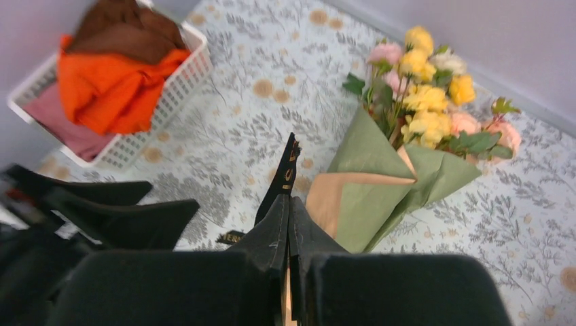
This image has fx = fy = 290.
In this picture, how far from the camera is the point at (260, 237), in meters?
0.090 meters
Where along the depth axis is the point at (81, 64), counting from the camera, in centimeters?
46.9 centimeters
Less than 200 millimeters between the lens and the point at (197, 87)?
No
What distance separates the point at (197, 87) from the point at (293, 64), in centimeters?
19.4 centimeters
